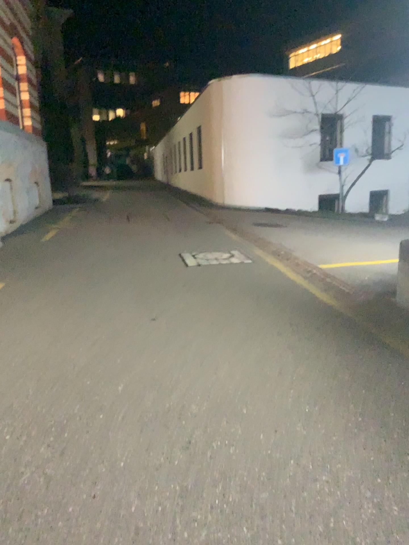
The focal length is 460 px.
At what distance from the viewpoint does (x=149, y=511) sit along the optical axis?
2.05 meters

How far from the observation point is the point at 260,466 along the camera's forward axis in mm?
2342

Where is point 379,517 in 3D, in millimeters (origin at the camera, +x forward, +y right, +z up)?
(2010, 773, -1104)

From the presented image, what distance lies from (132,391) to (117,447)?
24.8 inches

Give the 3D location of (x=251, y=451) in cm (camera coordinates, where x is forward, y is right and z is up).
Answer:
(246, 26, -100)

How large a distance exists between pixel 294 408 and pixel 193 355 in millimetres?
1048

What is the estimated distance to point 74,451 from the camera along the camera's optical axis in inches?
97.2

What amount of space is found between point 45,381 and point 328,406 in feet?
6.47

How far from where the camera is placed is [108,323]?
4.36m

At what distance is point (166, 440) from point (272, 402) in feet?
2.56

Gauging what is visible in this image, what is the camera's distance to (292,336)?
408 centimetres

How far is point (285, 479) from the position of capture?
2250mm

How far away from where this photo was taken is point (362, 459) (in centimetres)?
240

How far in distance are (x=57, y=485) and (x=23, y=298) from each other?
3140 millimetres

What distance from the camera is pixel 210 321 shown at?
443 cm

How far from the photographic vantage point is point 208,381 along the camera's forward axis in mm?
3268

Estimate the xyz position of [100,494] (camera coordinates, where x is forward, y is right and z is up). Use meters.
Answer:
(2.14, -0.49, -1.07)
